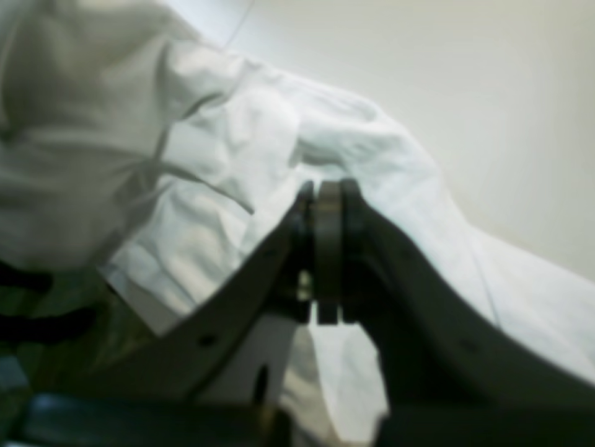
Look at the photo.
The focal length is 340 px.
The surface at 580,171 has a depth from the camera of 17 centimetres.
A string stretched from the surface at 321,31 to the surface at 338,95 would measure 6 centimetres.
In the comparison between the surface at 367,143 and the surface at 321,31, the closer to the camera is the surface at 367,143.
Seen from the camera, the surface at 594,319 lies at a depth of 15 centimetres.
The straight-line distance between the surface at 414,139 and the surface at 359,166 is 4 centimetres.
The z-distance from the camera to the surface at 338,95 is 25 centimetres.
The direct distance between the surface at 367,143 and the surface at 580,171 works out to 13 centimetres.
